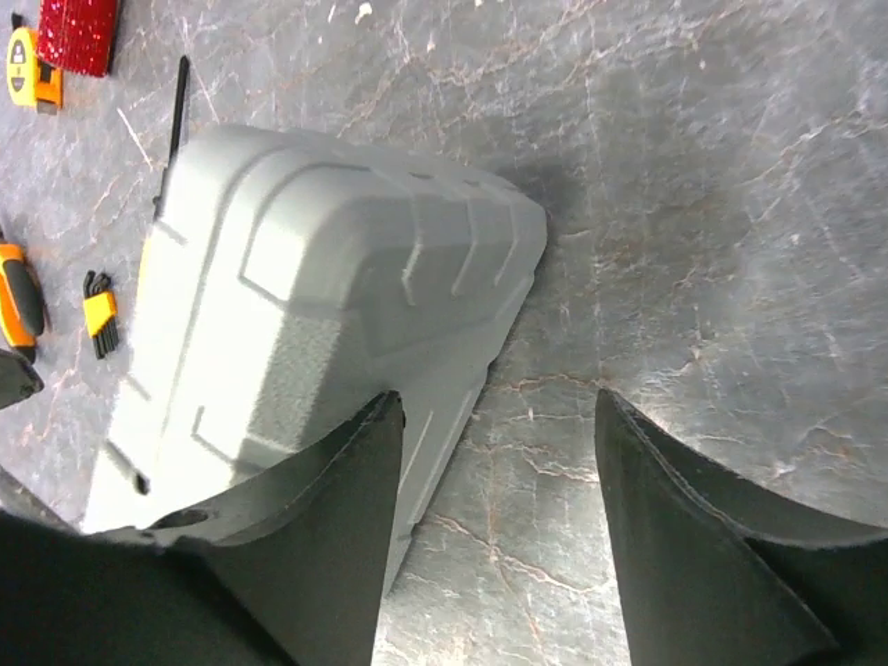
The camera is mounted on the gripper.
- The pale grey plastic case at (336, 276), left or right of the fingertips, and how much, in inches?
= left 1.2
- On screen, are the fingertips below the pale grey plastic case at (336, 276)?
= yes
